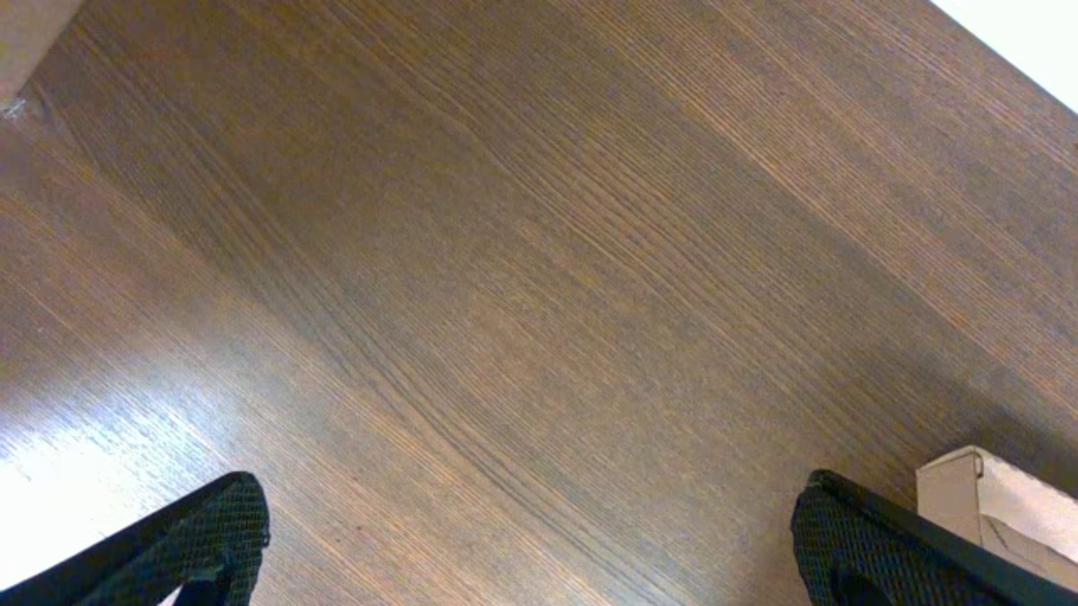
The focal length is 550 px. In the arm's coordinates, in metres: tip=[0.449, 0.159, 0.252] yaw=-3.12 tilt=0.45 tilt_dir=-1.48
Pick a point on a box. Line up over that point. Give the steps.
Box: pixel (1011, 507)
Where the gripper would land: (554, 355)
Error right in the image ≈ 0.265 m
Error up in the image ≈ -0.082 m
Image right, in the arm's axes = (cos(yaw), sin(yaw)) = (cos(-3.12), sin(-3.12)) = (-1.000, -0.022)
Image up, in the arm's axes = (-sin(yaw), cos(yaw)) = (0.022, -1.000)
Move = error right × image right + error up × image up = 0.265 × (-1.000, -0.022) + (-0.082) × (0.022, -1.000) = (-0.267, 0.076) m
Target = tip + move = (0.449, 0.159) + (-0.267, 0.076) = (0.182, 0.235) m
Length of the move = √((-0.267)² + 0.076²) = 0.278 m
Lined up to begin with (within 0.02 m)? 0.278 ≥ 0.02, so no
